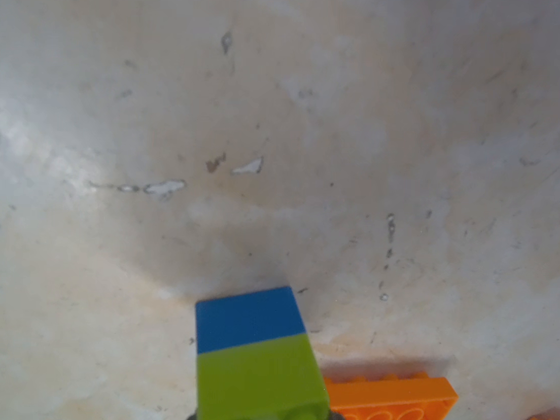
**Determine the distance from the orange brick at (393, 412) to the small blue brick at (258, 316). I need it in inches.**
3 in.

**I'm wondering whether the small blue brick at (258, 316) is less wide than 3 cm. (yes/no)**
Yes.

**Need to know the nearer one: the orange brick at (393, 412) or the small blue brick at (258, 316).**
The small blue brick.

